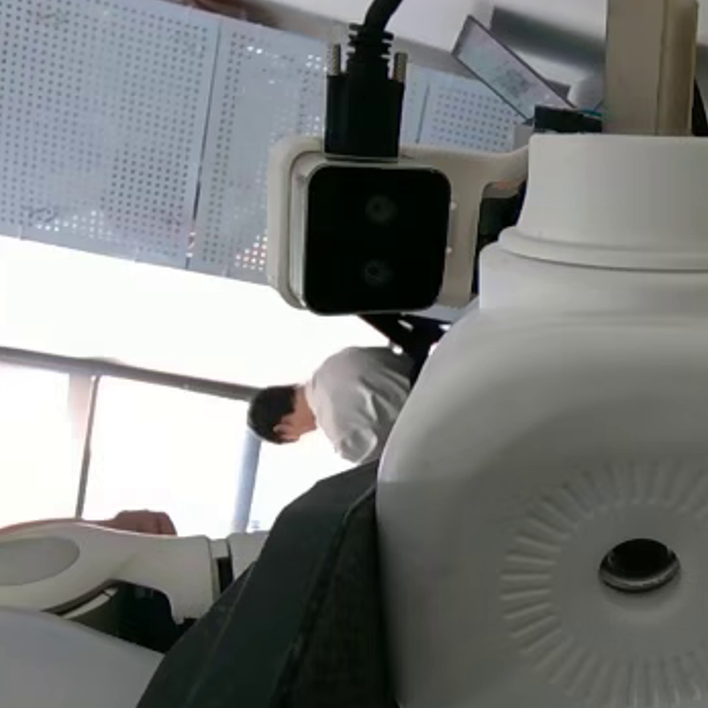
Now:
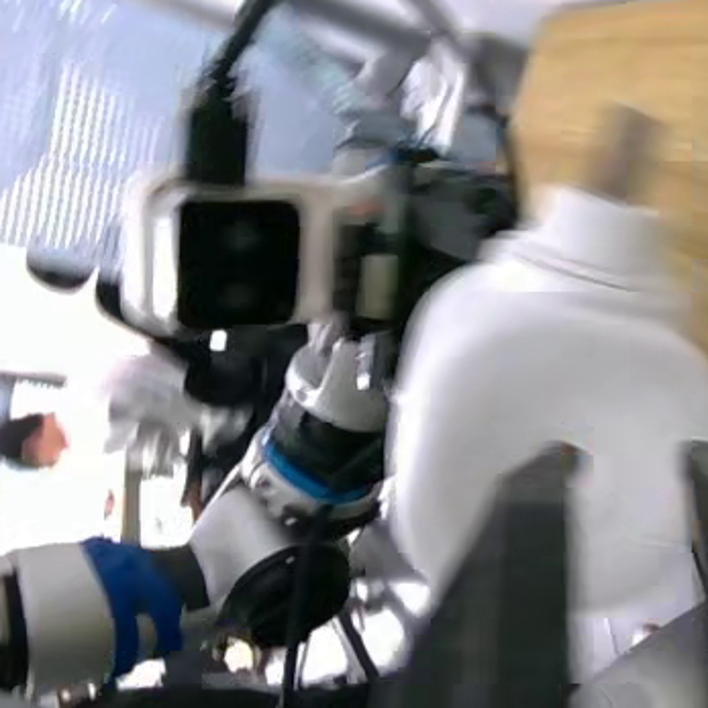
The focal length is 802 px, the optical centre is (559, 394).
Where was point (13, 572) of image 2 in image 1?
[227, 555]
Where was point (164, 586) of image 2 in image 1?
hidden
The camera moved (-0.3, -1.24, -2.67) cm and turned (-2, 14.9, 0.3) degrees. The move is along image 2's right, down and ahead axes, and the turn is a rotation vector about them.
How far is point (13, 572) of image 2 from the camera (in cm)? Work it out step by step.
Match in image 1: (227, 555)
Lens distortion: too large to triangulate
Depth by eye: about 33.0 cm
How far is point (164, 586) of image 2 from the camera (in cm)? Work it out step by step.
Match in image 1: hidden, so can't triangulate
Depth by eye: about 36.2 cm
